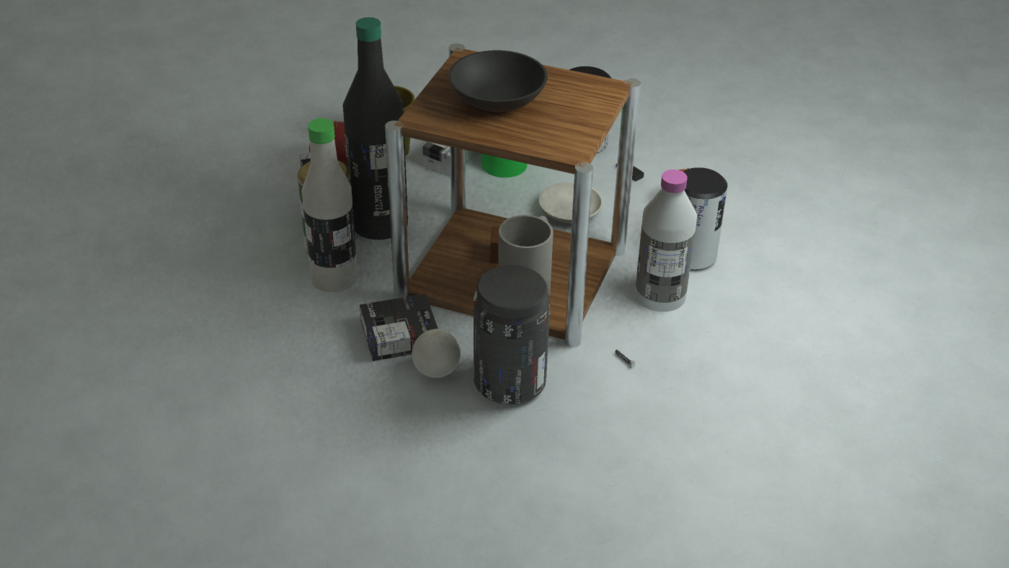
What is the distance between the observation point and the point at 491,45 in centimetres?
213.9

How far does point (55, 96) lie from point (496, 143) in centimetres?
87.8

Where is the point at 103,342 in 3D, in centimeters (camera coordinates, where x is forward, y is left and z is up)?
(157.5, 48.3, -7.1)

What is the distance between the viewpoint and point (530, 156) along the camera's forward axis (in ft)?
4.727

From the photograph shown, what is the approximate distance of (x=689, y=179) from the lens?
5.389 feet

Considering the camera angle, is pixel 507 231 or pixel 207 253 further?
pixel 207 253

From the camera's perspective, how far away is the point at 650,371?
1.550m

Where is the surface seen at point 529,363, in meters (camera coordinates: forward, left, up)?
(1.463, -0.028, -0.089)

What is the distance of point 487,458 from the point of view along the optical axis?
1.440 metres

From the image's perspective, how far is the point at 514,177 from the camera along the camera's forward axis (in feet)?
6.076

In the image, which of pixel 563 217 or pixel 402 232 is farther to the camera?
pixel 563 217

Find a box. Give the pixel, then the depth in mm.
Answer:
[396,325], 1564 mm

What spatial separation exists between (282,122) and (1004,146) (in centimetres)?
107.1

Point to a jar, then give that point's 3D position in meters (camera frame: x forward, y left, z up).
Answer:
(511,334), at (1.428, -0.007, -0.056)

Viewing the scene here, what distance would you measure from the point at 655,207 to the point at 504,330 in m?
0.264

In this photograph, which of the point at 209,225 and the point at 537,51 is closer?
the point at 209,225

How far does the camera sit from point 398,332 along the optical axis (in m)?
1.554

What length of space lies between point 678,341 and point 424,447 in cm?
35.1

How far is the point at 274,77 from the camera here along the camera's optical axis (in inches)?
80.79
